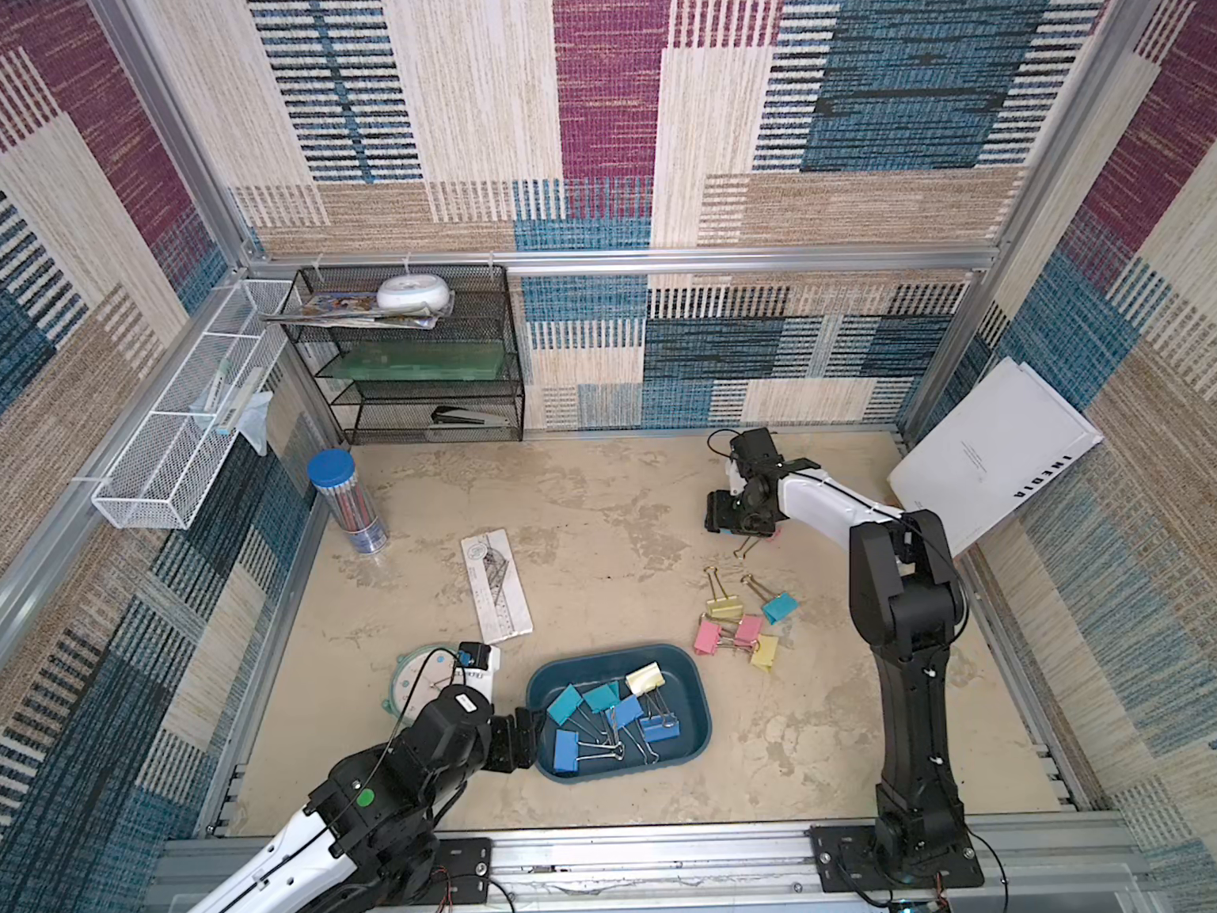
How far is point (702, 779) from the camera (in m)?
0.821
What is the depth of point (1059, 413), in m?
0.816
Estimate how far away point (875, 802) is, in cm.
70.7
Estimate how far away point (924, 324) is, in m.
1.085
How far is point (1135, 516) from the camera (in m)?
0.748
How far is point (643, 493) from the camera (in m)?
1.137
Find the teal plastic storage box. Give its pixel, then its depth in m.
(602, 712), 0.856 m
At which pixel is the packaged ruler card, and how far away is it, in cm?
(503, 613), 97.2 cm
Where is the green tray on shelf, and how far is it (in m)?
(466, 359), 1.079 m
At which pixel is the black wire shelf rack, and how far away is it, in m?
(400, 352), 1.024 m
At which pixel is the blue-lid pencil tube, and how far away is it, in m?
(334, 473), 0.915 m
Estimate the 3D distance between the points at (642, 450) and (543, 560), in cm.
31.6
